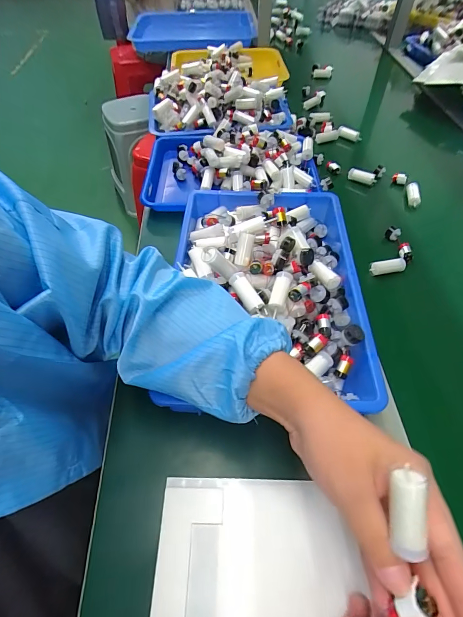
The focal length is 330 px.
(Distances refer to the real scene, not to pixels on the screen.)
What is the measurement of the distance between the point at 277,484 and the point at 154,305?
22.1 centimetres

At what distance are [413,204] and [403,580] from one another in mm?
623

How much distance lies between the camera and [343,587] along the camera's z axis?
0.969 ft

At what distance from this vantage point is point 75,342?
28.3 cm

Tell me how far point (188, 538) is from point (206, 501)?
1.38 inches

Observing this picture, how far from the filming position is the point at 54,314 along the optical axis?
260mm

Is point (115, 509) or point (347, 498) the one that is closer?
point (347, 498)

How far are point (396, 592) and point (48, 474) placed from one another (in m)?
0.254

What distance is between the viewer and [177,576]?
30.6 cm

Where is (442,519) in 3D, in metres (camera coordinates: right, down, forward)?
(0.126, 0.127, 0.200)

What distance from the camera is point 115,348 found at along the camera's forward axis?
1.091ft

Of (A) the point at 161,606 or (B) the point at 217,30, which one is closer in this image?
(A) the point at 161,606

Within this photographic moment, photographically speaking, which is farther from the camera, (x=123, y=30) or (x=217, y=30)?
(x=123, y=30)

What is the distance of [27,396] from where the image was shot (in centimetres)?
26.9

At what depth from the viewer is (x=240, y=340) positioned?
0.912 feet

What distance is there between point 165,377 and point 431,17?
1695 mm

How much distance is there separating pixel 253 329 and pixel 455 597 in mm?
206

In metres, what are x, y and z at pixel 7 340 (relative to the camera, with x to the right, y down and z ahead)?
(-0.147, 0.021, 0.220)

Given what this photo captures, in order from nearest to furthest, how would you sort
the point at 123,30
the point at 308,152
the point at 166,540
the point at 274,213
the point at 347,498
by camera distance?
the point at 347,498, the point at 166,540, the point at 274,213, the point at 308,152, the point at 123,30

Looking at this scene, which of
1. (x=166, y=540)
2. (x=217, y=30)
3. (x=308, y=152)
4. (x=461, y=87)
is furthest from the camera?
(x=217, y=30)

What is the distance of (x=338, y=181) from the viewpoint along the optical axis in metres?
0.717

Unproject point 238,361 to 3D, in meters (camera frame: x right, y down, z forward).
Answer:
(0.006, 0.043, 0.273)

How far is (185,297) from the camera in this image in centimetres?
32.1
